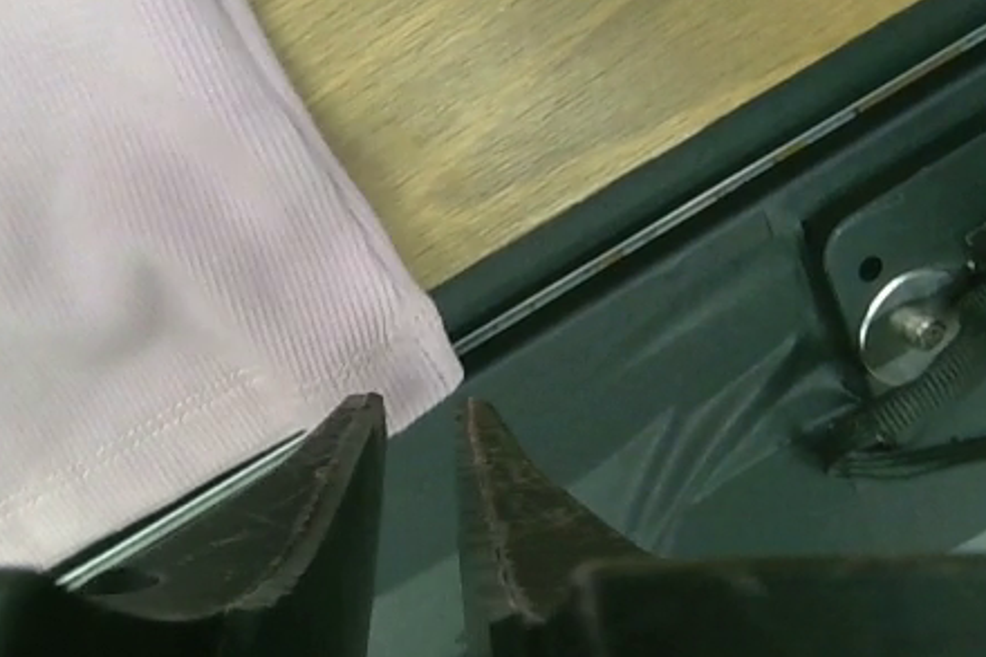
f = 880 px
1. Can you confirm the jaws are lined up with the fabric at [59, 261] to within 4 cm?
no
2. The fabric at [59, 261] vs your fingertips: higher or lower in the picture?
higher
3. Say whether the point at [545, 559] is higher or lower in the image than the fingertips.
lower
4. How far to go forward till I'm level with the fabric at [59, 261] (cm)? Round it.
3
